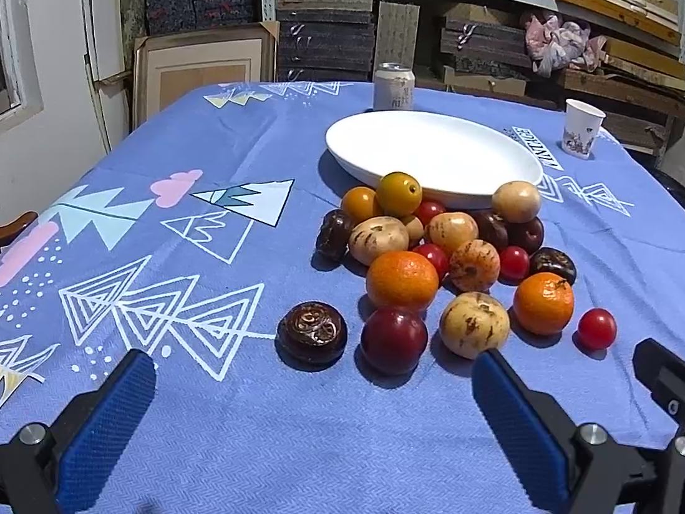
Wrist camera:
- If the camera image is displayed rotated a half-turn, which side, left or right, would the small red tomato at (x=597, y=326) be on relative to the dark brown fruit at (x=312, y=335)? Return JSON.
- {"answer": "left"}
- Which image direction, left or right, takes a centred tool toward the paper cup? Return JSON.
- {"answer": "right"}
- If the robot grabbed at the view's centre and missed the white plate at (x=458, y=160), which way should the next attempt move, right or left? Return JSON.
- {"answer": "right"}
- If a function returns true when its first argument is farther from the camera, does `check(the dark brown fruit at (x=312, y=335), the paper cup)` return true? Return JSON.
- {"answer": "no"}
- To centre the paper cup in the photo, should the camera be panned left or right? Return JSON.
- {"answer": "right"}
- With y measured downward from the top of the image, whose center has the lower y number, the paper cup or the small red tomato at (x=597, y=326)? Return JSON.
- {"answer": "the paper cup"}
